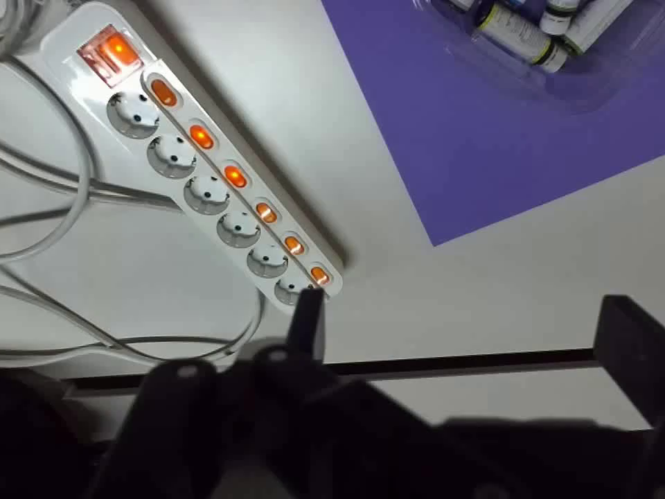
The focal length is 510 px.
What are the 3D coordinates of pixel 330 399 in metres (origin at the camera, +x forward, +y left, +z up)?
(0.092, 0.000, -0.027)

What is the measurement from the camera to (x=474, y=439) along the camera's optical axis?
9.0cm

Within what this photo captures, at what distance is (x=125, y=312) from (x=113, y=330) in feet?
0.112

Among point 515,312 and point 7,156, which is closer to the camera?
point 7,156

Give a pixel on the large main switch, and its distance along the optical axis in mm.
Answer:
[111,55], 387 mm

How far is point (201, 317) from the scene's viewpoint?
580 mm

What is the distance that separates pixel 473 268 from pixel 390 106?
0.671 ft

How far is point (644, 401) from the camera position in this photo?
0.416ft

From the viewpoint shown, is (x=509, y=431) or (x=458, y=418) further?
(x=458, y=418)

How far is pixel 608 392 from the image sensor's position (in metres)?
0.653

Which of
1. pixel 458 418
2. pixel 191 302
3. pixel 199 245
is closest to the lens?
pixel 199 245

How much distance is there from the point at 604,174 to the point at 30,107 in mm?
521

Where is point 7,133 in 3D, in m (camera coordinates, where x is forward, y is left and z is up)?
(0.461, 0.280, 0.100)

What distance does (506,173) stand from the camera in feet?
1.574

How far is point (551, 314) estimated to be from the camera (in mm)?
582

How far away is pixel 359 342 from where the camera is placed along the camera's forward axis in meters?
0.607

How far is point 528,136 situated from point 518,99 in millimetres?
38

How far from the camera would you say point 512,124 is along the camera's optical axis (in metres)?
0.452
